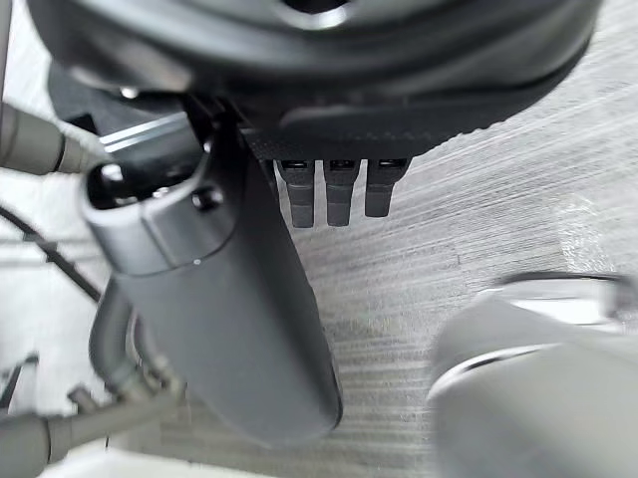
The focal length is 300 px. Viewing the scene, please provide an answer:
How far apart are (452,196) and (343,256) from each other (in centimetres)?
26.1

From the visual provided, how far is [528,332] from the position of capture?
0.155 m

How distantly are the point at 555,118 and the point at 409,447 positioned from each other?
667mm

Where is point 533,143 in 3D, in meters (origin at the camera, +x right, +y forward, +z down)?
(0.376, 0.533, -0.175)

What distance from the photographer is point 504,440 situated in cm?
11.1

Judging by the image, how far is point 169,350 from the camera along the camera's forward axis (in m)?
0.063

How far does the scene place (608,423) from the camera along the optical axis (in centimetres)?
10.0

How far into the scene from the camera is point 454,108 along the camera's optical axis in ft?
0.172

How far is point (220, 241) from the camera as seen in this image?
0.052 meters

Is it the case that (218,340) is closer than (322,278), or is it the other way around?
(218,340)

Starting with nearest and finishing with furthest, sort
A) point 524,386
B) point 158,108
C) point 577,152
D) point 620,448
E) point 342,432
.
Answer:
point 158,108
point 620,448
point 524,386
point 577,152
point 342,432

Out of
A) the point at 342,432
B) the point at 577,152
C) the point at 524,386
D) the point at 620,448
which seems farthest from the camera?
the point at 342,432

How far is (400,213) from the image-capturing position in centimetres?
63.4

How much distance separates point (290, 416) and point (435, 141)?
0.269ft

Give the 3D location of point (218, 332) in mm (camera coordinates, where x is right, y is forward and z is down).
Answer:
(-21, 61, 18)

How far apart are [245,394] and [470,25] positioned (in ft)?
0.273

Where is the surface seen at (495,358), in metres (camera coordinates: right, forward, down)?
(0.086, 0.148, 0.058)

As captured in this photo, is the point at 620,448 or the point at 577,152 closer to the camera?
the point at 620,448

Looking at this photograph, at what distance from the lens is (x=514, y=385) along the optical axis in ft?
0.410

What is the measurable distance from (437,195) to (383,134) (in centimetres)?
58.3

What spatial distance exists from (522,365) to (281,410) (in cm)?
11.5

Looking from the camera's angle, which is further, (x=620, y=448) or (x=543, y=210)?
(x=543, y=210)

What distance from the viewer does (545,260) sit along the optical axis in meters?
0.508
